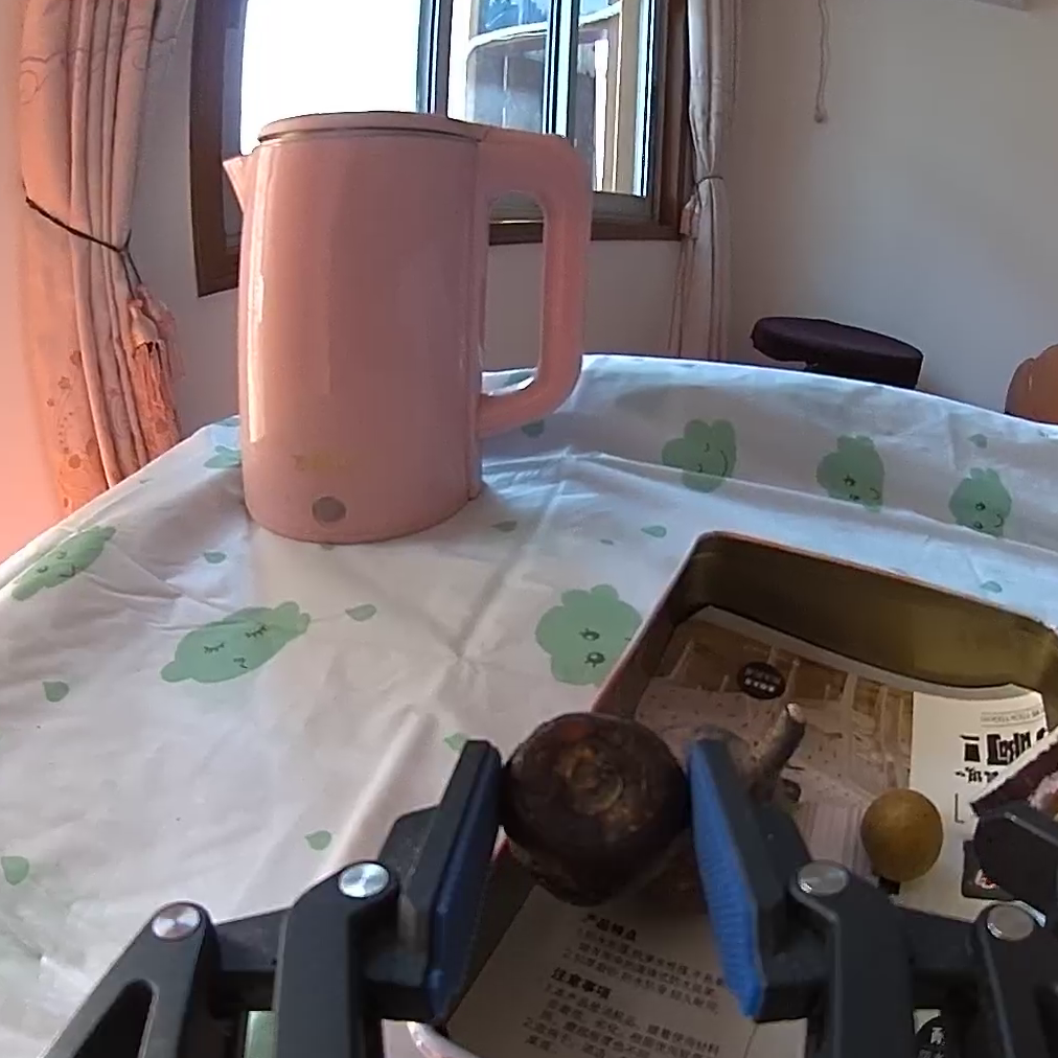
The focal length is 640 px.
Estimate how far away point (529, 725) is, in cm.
21.2
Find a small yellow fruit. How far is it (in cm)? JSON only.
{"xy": [899, 828], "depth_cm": 15.3}
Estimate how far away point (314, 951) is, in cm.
6.2
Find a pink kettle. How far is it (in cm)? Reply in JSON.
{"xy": [364, 237], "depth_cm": 24.2}
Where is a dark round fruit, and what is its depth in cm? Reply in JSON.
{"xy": [597, 804], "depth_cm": 11.0}
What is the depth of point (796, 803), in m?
0.186
